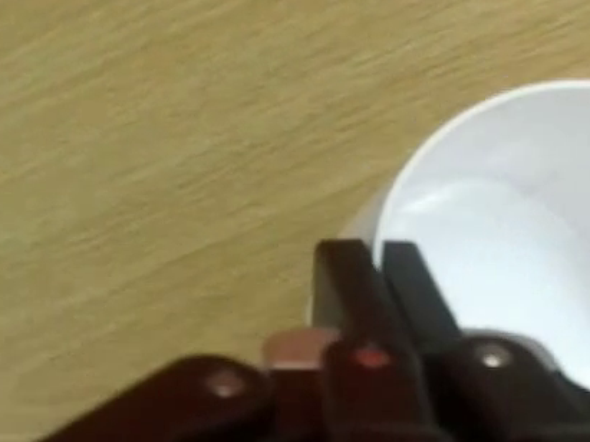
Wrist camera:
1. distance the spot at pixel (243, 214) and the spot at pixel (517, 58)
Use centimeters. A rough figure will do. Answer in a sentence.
As the crow flies, the spot at pixel (243, 214) to the spot at pixel (517, 58) is 10 centimetres.
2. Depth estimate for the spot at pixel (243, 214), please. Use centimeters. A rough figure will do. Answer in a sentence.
The depth of the spot at pixel (243, 214) is 34 centimetres.
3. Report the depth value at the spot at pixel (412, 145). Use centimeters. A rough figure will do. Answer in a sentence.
In this image, the depth of the spot at pixel (412, 145) is roughly 31 centimetres.
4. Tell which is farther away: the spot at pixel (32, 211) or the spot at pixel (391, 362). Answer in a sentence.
Between the spot at pixel (32, 211) and the spot at pixel (391, 362), the more distant from the lens is the spot at pixel (32, 211).
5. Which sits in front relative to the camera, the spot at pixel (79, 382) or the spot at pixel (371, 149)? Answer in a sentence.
Comparing the spot at pixel (79, 382) with the spot at pixel (371, 149), the nearer to the camera is the spot at pixel (371, 149).
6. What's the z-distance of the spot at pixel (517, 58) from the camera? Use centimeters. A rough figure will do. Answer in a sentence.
From the lens, the spot at pixel (517, 58) is about 28 centimetres away.
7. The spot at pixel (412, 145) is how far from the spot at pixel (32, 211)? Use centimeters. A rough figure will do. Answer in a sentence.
The vector from the spot at pixel (32, 211) to the spot at pixel (412, 145) has a length of 14 centimetres.
